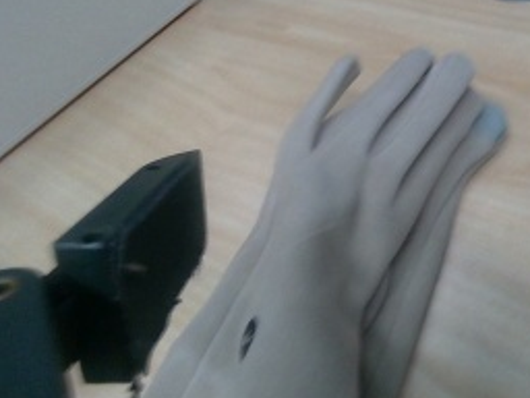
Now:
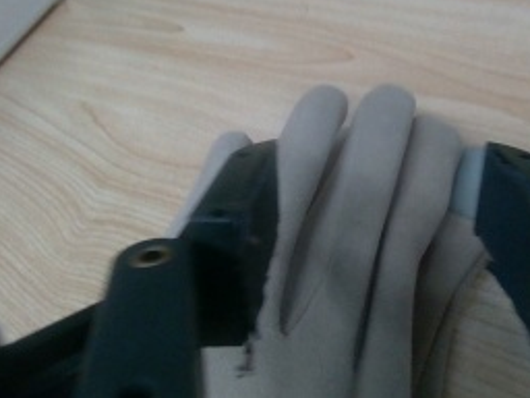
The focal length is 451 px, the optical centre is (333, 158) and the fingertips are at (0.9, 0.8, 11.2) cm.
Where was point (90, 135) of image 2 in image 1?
[219, 84]
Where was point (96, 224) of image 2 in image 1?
[226, 133]
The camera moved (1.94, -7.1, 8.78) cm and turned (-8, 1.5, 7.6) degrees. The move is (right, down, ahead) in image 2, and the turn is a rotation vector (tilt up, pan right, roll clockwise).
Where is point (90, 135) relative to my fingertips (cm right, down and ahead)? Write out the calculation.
Same point in image 1: (219, 84)
Lens distortion: small
Corrected for the turn = (219, 84) rotated by (8, -1.5, -7.6) degrees = (189, 34)
Parallax in y = 34 − 135 = -101 px
Pixels from centre = 34 − 158 = -124 px
Depth = (focal length × move down − pixels from centre × move ahead) / parallax = (451 × (-7.1) − (-124) × 8.78) / (-101) = (-3202.1 − (-1088.72)) / (-101) = -2113.38 / (-101) = 20.9 cm
Right of the camera = (x − centre x) × depth / focal length = (90 − 333) × 20.9 / 451 = -11.3 cm
Down from the camera = (y − centre y) × depth / focal length = (135 − 158) × 20.9 / 451 = -1.1 cm
Offset = (right, down, depth) − fingertips = (-11.3, -1.1, 20.9) − (0.9, 0.8, 11.2) = (-12.2, -1.9, 9.7) cm
If I closed now, would that point be between the fingertips? no
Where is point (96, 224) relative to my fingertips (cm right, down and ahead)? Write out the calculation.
Same point in image 1: (226, 133)
Lens distortion: small
Corrected for the turn = (226, 133) rotated by (8, -1.5, -7.6) degrees = (205, 84)
Parallax in y = 84 − 224 = -140 px
Pixels from centre = 84 − 158 = -74 px
Depth = (focal length × move down − pixels from centre × move ahead) / parallax = (451 × (-7.1) − (-74) × 8.78) / (-140) = (-3202.1 − (-649.72)) / (-140) = -2552.38 / (-140) = 18.2 cm
Right of the camera = (x − centre x) × depth / focal length = (96 − 333) × 18.2 / 451 = -9.6 cm
Down from the camera = (y − centre y) × depth / focal length = (224 − 158) × 18.2 / 451 = 2.7 cm
Offset = (right, down, depth) − fingertips = (-9.6, 2.7, 18.2) − (0.9, 0.8, 11.2) = (-10.5, 1.9, 7.0) cm
If I closed now, would that point be between the fingertips? no
